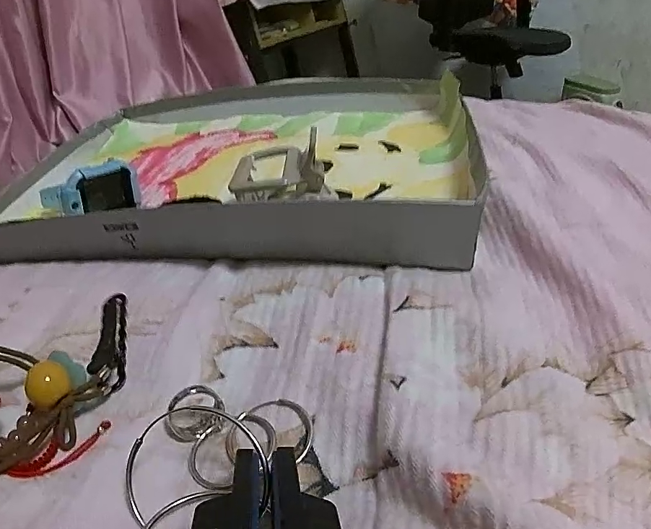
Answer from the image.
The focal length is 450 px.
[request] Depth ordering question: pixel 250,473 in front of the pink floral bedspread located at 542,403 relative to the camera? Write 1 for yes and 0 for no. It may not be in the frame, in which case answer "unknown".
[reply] 1
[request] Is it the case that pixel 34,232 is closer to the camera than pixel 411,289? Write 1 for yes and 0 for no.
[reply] 0
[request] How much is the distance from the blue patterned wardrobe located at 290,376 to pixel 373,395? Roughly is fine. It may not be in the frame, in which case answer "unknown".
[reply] unknown
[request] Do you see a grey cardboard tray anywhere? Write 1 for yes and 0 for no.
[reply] 1
